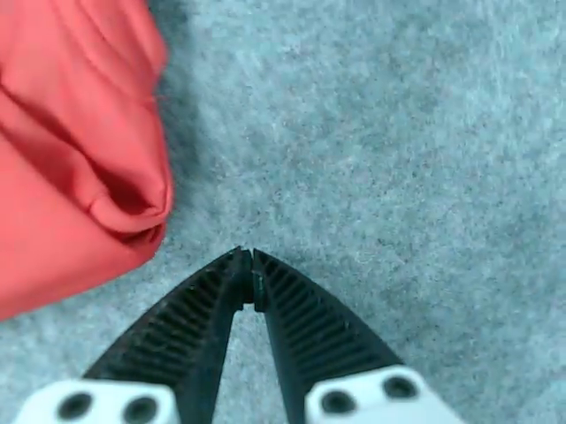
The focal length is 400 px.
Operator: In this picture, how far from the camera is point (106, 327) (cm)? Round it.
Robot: I'd estimate 13 centimeters.
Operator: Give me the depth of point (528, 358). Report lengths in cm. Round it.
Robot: Its depth is about 15 centimeters.
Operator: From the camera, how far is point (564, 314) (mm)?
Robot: Roughly 155 millimeters from the viewpoint.
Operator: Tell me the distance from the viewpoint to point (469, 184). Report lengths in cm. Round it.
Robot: Around 15 centimeters.
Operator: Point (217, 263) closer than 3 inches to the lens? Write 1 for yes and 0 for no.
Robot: 0
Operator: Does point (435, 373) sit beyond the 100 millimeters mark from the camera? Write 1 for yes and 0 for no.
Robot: 1
